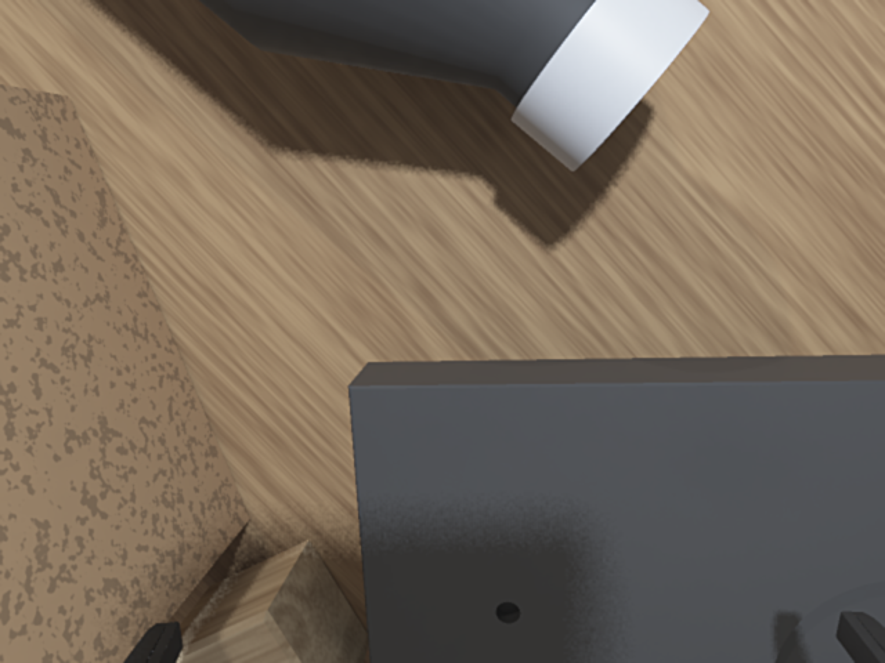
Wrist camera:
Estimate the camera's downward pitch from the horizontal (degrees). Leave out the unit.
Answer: 76
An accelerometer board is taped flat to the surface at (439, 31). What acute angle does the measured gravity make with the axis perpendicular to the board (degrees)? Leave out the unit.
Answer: 52
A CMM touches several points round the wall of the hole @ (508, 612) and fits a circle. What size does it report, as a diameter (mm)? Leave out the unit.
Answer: 5
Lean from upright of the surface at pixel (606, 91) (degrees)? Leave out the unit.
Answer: 73
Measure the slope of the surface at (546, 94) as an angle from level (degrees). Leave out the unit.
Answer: 40
